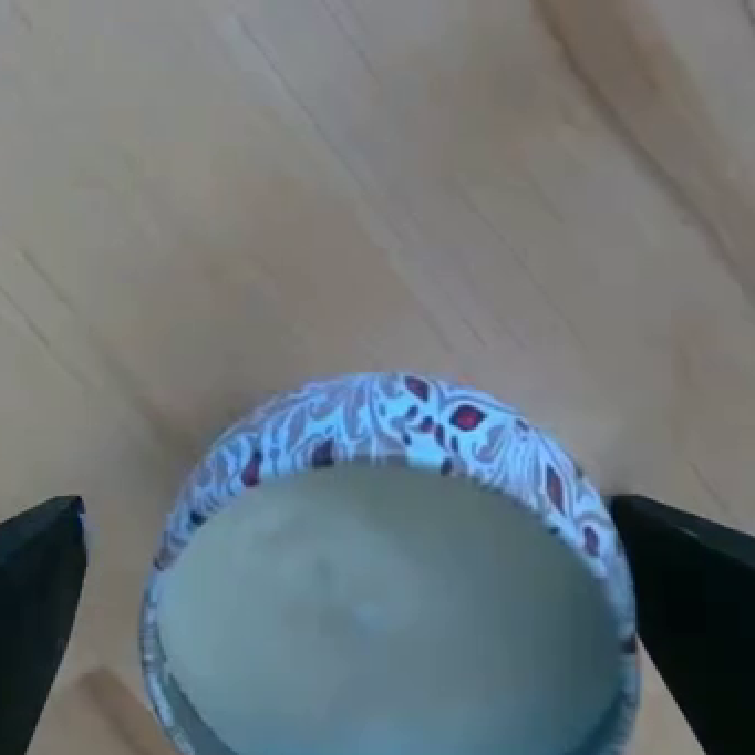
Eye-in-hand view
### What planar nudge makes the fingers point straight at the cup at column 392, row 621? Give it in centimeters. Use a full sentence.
The horizontal and vertical correction to target the cup at column 392, row 621 is 0.3 centimetres to the right and 0.8 centimetres down.

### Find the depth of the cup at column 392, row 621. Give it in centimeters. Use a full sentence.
Seen from the camera, the cup at column 392, row 621 lies at a depth of 9.9 centimetres.

